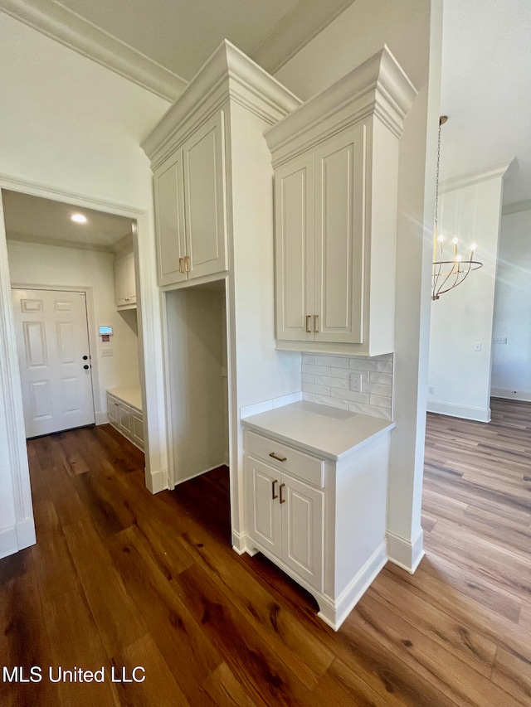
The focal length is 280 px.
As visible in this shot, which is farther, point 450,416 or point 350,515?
point 450,416

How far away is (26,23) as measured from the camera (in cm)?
177

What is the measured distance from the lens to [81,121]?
2004 mm

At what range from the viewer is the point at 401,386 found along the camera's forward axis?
162cm

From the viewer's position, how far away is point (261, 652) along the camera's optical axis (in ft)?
4.15

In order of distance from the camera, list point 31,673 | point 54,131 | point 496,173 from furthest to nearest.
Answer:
point 496,173 > point 54,131 > point 31,673

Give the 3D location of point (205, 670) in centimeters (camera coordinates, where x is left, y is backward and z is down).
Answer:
(26, -121, 137)

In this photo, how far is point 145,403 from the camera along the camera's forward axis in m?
2.48

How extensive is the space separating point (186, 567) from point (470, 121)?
453 cm

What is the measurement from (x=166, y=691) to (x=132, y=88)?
3.73 m

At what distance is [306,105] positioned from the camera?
4.88 feet

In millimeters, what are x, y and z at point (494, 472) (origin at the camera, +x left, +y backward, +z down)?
(-2226, -2707, 1151)

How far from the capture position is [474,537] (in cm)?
194

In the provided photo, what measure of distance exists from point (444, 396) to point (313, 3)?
4.54m

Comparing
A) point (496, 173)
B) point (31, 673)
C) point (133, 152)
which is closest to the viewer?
point (31, 673)

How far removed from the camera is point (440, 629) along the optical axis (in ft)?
4.47

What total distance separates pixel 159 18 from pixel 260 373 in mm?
2468

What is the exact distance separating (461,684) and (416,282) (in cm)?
180

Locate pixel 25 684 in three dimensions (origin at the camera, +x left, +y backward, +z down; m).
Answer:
(1.01, -1.17, 1.39)

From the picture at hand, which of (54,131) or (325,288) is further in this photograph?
(54,131)

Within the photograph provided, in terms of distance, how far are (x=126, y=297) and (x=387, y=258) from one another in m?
3.51

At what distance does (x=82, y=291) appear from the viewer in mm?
4031

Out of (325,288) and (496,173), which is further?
(496,173)
